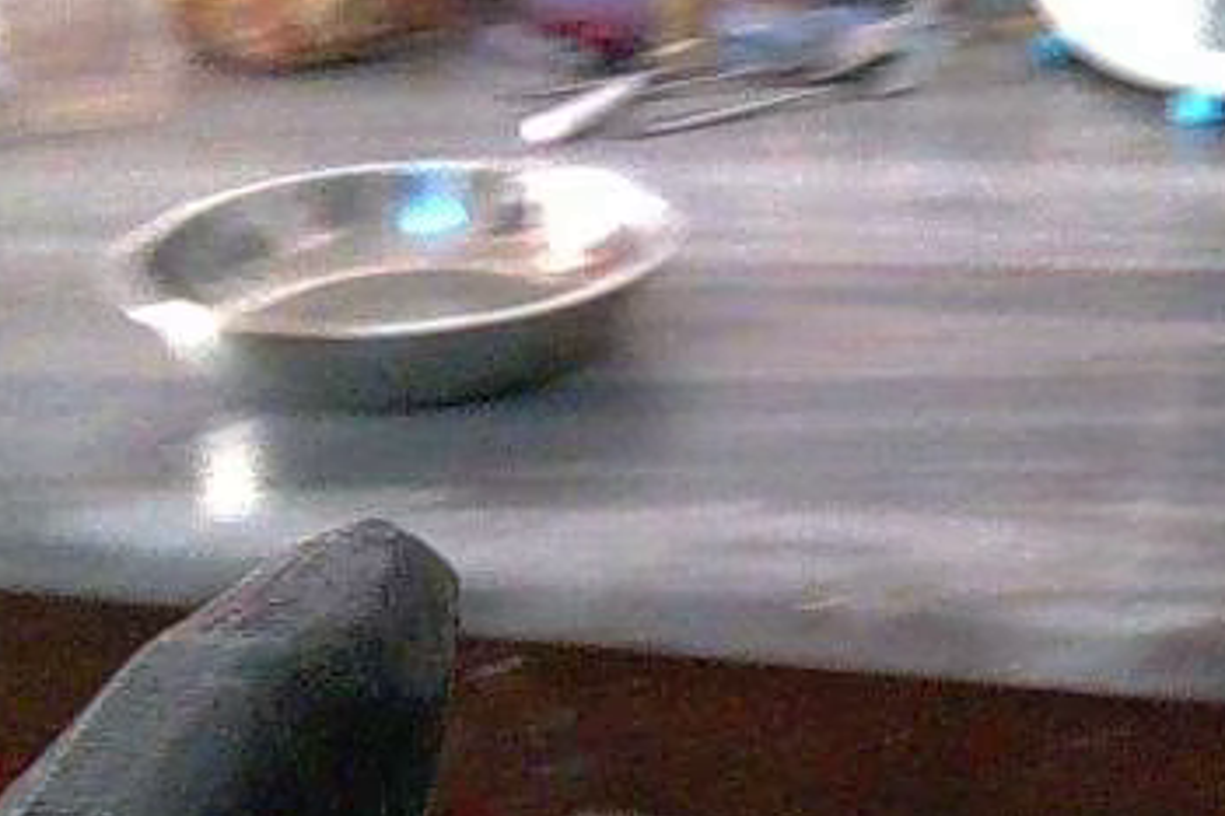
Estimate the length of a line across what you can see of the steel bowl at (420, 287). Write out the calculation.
Physical span: about 13.6 cm
Edge pixels: (117, 287), (635, 287)
Span in pixels = 635 - 117 = 518 px
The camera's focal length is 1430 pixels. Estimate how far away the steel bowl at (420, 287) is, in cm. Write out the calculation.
Distance from the camera = focal length * physical span / span in pixels = 1430 * 13.6 / 518 = 37.5 cm
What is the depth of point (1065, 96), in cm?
62.1
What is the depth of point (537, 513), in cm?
29.5
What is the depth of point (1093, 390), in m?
0.34
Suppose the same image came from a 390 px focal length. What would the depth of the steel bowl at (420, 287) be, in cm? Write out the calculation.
Distance from the camera = focal length * physical span / span in pixels = 390 * 13.6 / 518 = 10.2 cm
